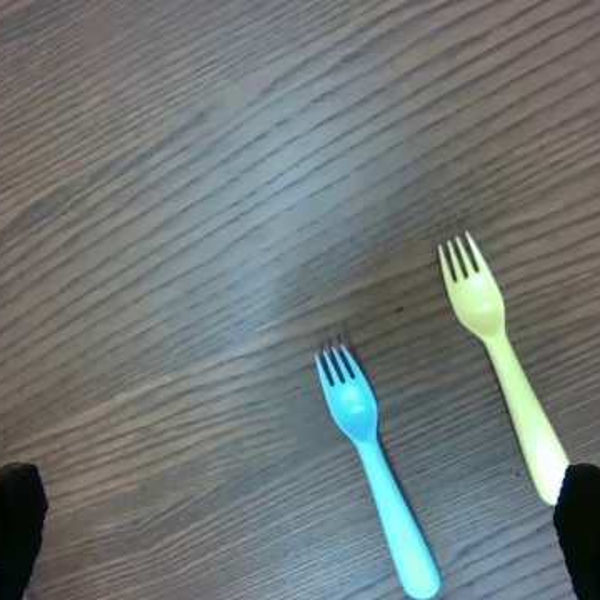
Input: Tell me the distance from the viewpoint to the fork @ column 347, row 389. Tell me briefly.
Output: Looks like 29.5 cm.
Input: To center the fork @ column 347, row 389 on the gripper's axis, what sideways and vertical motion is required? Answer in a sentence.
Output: The gripper should go 2.9 cm to the right and 9.6 cm down.
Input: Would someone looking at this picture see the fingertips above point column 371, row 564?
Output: Yes.
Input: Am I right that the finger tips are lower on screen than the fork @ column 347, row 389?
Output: Yes.
